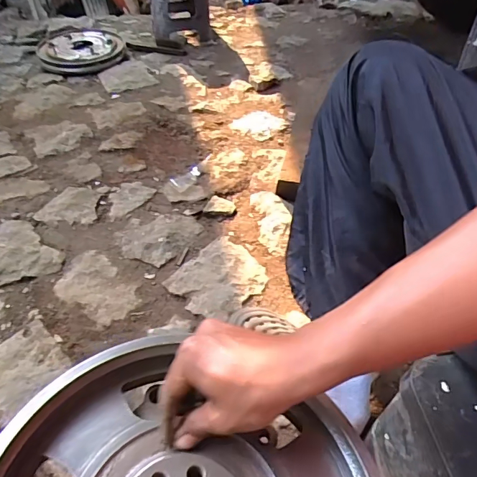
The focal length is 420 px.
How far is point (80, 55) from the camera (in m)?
1.501
